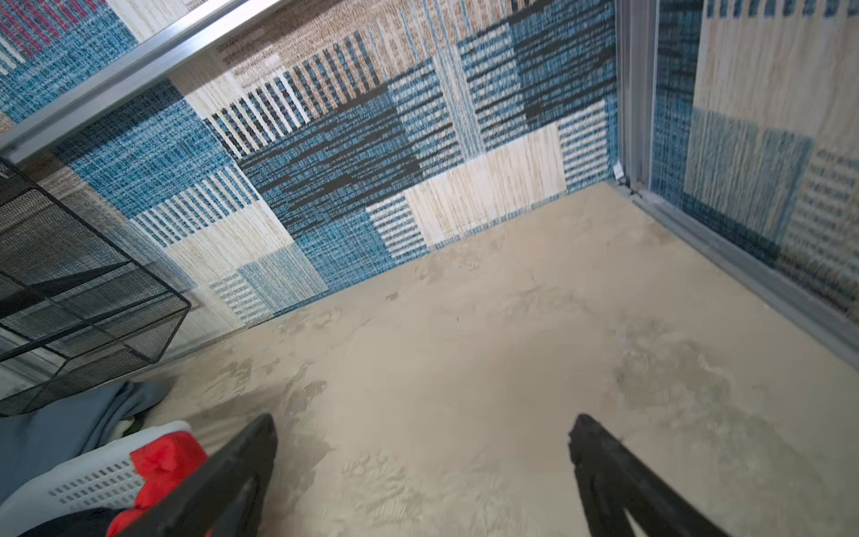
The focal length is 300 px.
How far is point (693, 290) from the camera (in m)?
0.300
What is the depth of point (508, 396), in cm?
30.0
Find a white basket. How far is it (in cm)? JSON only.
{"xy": [96, 479], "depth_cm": 32.2}
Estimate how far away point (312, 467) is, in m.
0.329
